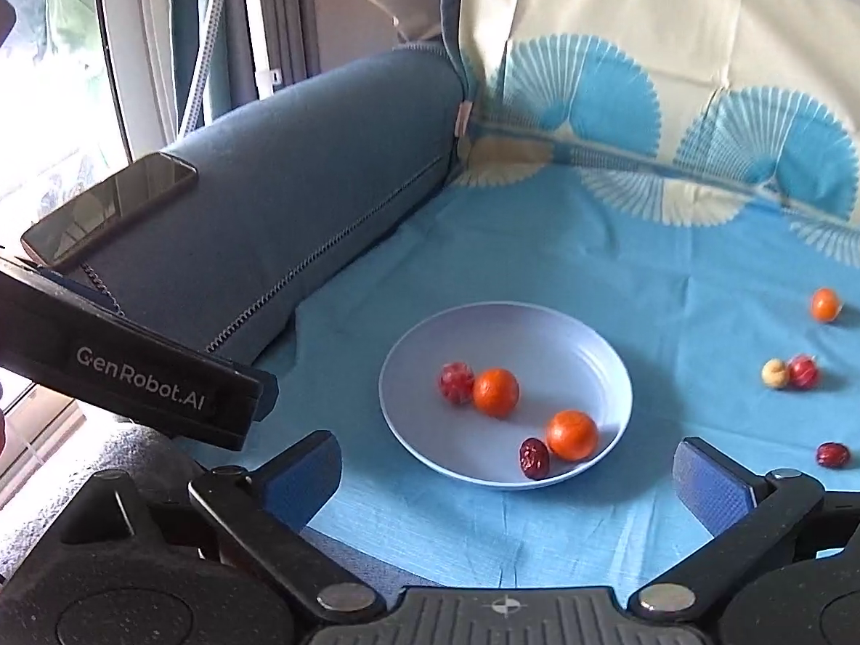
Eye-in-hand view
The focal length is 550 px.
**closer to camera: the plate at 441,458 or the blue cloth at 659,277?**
The plate

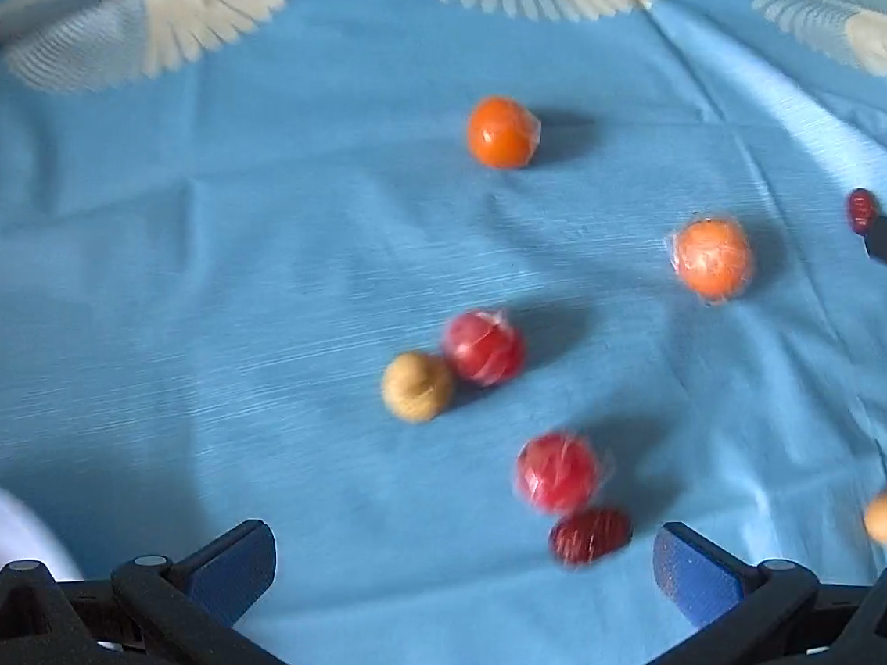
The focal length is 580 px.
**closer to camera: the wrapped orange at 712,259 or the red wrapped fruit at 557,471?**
The red wrapped fruit

